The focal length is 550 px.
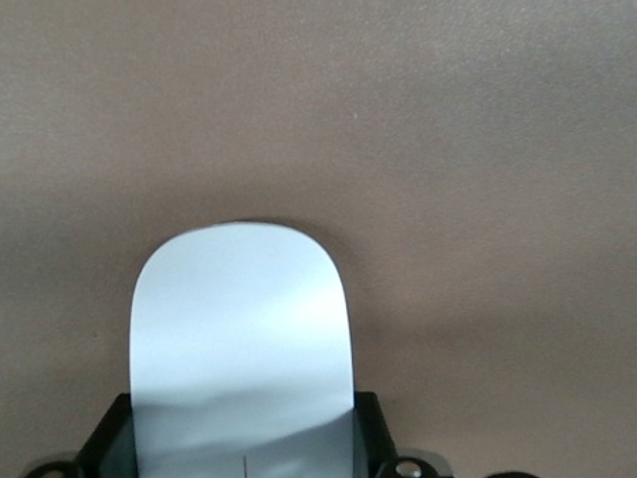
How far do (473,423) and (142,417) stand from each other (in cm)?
9.8

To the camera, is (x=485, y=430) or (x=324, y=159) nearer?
(x=324, y=159)

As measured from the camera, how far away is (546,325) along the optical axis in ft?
0.556

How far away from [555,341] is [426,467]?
0.073m

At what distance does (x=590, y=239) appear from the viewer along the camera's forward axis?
0.543 feet

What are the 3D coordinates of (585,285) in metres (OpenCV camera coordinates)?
(0.079, 0.014, 0.168)

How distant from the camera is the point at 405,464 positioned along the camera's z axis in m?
0.118

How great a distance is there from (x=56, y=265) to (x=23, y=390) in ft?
0.128

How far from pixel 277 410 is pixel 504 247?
0.260 ft

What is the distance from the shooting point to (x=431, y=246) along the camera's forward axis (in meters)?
0.161

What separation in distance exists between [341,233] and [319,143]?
2.6cm

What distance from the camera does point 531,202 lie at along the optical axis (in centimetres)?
16.1

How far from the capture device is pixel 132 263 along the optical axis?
153 mm

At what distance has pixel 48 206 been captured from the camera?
147mm

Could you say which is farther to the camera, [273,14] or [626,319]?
[626,319]

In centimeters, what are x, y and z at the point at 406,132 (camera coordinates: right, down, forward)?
(2.4, -3.0, 15.4)

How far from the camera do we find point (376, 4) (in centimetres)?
14.6

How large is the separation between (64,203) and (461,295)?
0.382 ft

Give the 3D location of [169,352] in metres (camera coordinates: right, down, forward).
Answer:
(-0.039, 0.030, 0.143)

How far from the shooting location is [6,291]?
0.493 feet
